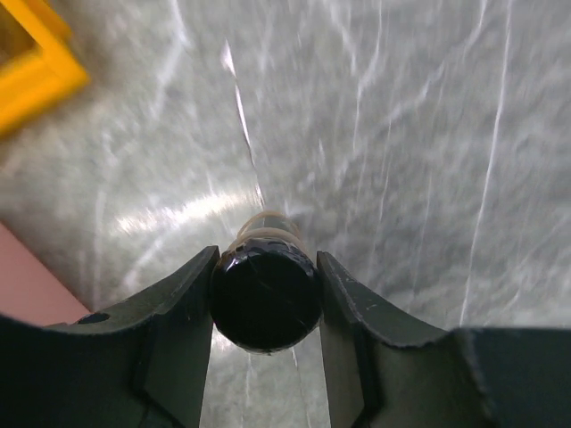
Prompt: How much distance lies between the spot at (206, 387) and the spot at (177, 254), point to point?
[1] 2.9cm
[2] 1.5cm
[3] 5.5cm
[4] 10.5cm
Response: [4]

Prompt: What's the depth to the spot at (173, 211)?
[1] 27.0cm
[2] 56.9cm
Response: [1]

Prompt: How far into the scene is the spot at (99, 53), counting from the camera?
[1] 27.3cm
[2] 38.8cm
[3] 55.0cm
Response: [1]

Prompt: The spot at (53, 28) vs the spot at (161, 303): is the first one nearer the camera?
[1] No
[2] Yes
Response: [1]

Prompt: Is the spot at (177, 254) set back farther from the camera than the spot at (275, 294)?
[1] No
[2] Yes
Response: [2]

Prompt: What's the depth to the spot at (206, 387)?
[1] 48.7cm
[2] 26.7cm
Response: [2]

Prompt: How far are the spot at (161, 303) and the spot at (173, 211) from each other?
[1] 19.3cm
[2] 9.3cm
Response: [1]

